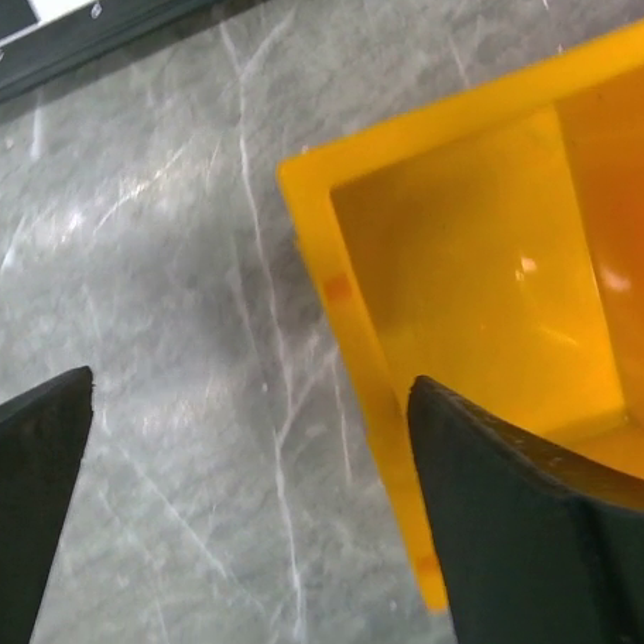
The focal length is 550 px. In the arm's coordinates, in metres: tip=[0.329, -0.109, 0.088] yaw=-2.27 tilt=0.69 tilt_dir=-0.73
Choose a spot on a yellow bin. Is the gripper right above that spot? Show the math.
Yellow bin: pixel (499, 287)
Going straight down, the gripper lands at: (252, 325)
Error right in the picture ~ 0.099 m
Error up in the picture ~ 0.016 m
Picture right, in the arm's axes = (cos(yaw), sin(yaw)) = (cos(-2.27), sin(-2.27)) = (-0.644, -0.765)
Picture up, in the arm's axes = (-sin(yaw), cos(yaw)) = (0.765, -0.644)
Move = error right * picture right + error up * picture up = 0.099 * (-0.644, -0.765) + 0.016 * (0.765, -0.644) = (-0.052, -0.086) m
Target = tip + move = (0.329, -0.109) + (-0.052, -0.086) = (0.277, -0.195) m
Length of the move = sqrt((-0.052)**2 + (-0.086)**2) = 0.100 m
Lined up (within 0.02 m)? 0.100 >= 0.02, so no
